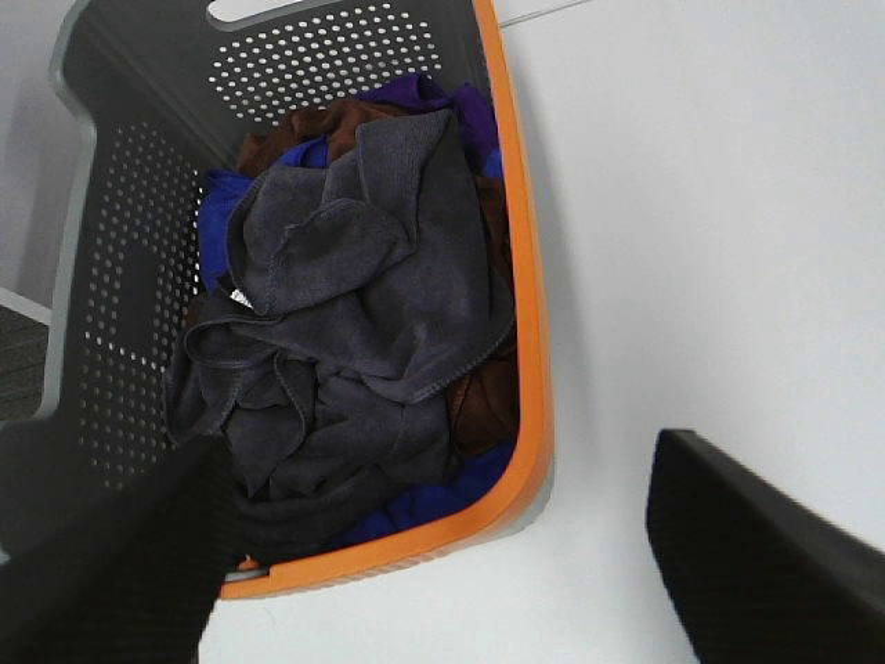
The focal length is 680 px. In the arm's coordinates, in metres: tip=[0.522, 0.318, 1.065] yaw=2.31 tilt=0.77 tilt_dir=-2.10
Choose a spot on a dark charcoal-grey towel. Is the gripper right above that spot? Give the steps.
Dark charcoal-grey towel: at (353, 311)
Going straight down, the gripper lands at: (579, 542)
Gap right in the image ≈ -0.117 m
Gap up in the image ≈ 0.127 m
Image right, in the arm's axes = (cos(yaw), sin(yaw)) = (cos(2.31), sin(2.31)) = (-0.674, 0.739)
Image up, in the arm's axes = (-sin(yaw), cos(yaw)) = (-0.739, -0.674)
Move = gap right * image right + gap up * image up = -0.117 * (-0.674, 0.739) + 0.127 * (-0.739, -0.674) = (-0.015, -0.172) m
Target = tip + move = (0.522, 0.318) + (-0.015, -0.172) = (0.507, 0.146) m
Distance to move = sqrt((-0.015)^2 + (-0.172)^2) = 0.173 m
Lined up (within 0.02 m)? 0.173 >= 0.02, so no
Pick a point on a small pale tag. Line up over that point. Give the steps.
Small pale tag: at (238, 296)
Going straight down, the gripper lands at: (579, 542)
Gap right in the image ≈ -0.191 m
Gap up in the image ≈ 0.141 m
Image right, in the arm's axes = (cos(yaw), sin(yaw)) = (cos(2.31), sin(2.31)) = (-0.674, 0.739)
Image up, in the arm's axes = (-sin(yaw), cos(yaw)) = (-0.739, -0.674)
Move = gap right * image right + gap up * image up = -0.191 * (-0.674, 0.739) + 0.141 * (-0.739, -0.674) = (0.025, -0.236) m
Target = tip + move = (0.522, 0.318) + (0.025, -0.236) = (0.547, 0.082) m
Distance to move = sqrt(0.025^2 + (-0.236)^2) = 0.237 m
Lined up to begin with (within 0.02 m)? 0.237 >= 0.02, so no
